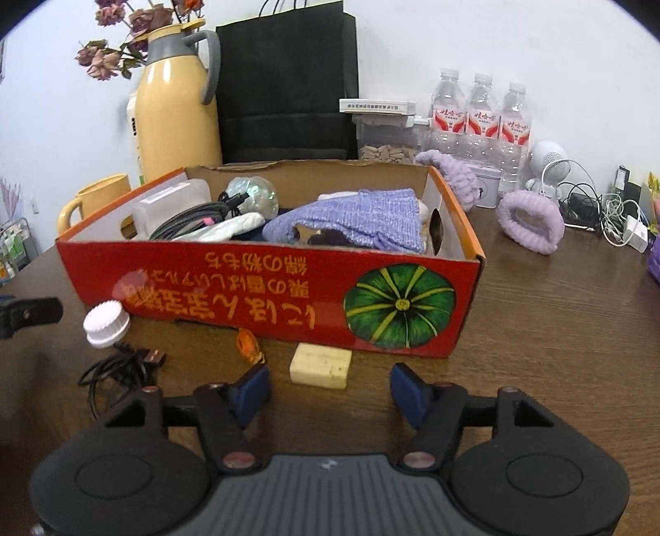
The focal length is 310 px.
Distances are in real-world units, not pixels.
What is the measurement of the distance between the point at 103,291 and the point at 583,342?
1.296 ft

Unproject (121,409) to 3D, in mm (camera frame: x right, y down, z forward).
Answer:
(-61, 33, 70)

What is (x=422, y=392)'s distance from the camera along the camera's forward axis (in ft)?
0.316

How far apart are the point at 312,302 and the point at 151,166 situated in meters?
0.406

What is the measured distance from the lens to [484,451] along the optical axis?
0.177 ft

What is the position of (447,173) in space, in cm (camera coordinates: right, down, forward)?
(14.6, -15.4, 34.2)

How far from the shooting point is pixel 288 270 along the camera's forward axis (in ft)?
0.515

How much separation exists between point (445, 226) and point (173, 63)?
446 mm

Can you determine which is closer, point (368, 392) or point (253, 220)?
point (368, 392)

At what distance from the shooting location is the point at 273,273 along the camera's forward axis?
0.524 feet

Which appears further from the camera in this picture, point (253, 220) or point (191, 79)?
point (191, 79)

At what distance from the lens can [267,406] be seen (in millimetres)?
155

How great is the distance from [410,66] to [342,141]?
216mm

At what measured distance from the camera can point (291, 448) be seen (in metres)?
0.135

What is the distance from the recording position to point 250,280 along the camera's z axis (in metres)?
0.166

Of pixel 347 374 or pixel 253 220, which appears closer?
pixel 347 374

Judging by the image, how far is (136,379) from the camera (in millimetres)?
147
